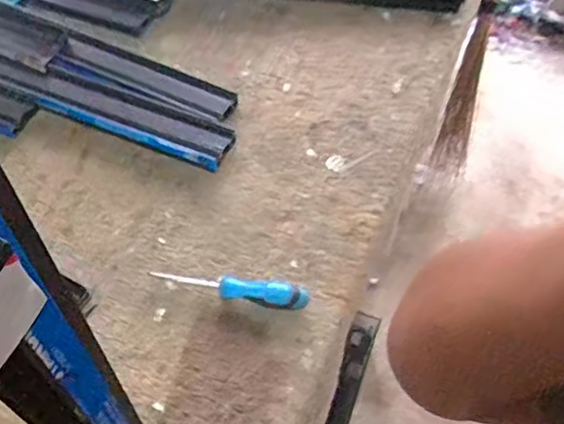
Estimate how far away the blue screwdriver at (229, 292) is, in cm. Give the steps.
Opposite edges: (151, 276), (310, 296)
True size across the line of sight ≈ 20.6 cm
Apparent size = sqrt((310 - 151)^2 + (296 - 276)^2) = 160 px
Focal length ≈ 570 px
Depth = focal length * true size / apparent size = 570 * 20.6 / 160 = 73.4 cm
